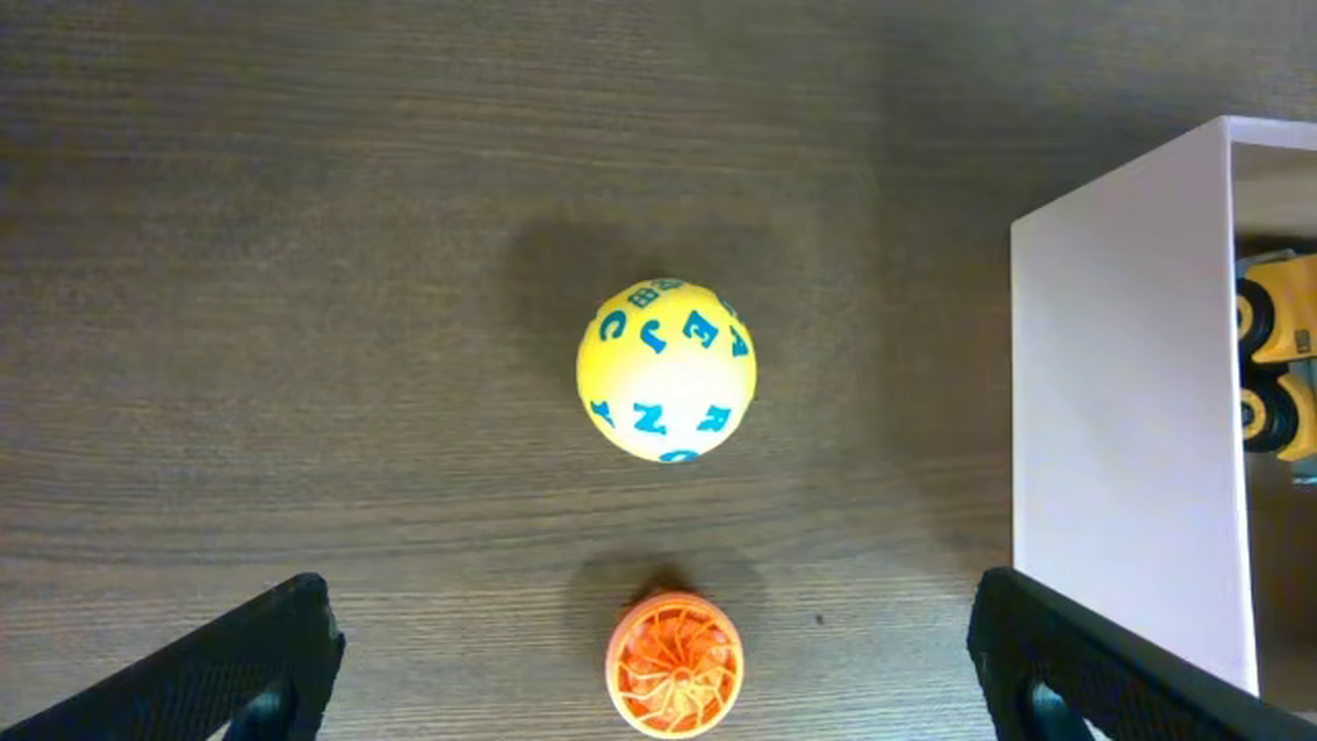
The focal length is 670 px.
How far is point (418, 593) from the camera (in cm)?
26.4
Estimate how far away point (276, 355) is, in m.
0.268
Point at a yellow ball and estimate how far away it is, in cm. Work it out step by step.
Pixel: (665, 359)
Edge pixels: (626, 450), (707, 288)
Size in pixels = √((707 − 626)² + (450 − 288)²) = 181 px
Real size ≈ 6.3 cm
Depth = focal length × real size ÷ size in pixels = 670 × 6.3 ÷ 181 = 23.3 cm
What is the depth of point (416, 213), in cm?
28.1
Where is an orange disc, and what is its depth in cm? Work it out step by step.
Pixel: (673, 665)
Edge pixels: (606, 665), (743, 665)
Size in pixels = 743 − 606 = 137 px
Real size ≈ 5.2 cm
Depth = focal length × real size ÷ size in pixels = 670 × 5.2 ÷ 137 = 25.4 cm
